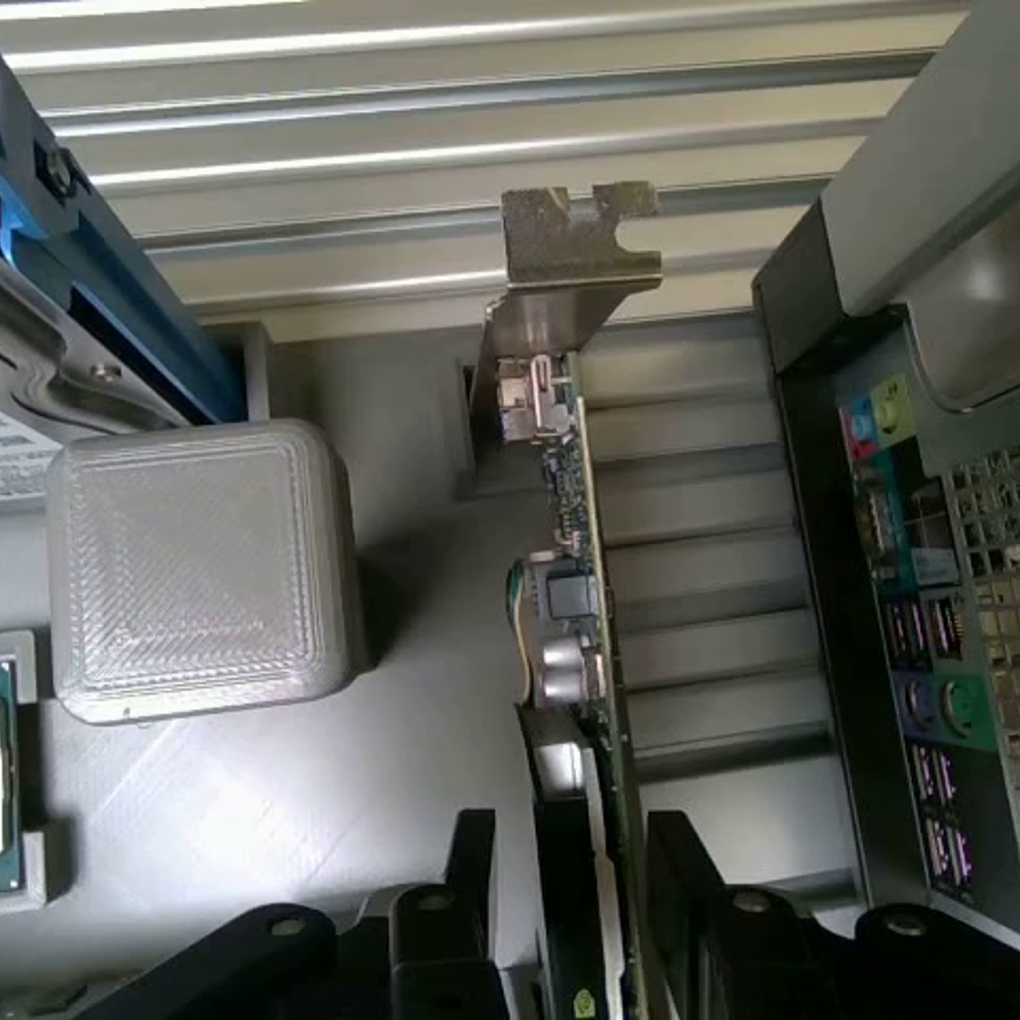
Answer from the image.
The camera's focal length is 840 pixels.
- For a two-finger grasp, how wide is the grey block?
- 1.1in
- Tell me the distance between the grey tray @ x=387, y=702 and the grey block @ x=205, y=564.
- Just about 5.6in.
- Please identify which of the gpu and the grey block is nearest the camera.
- The grey block is closer to the camera.
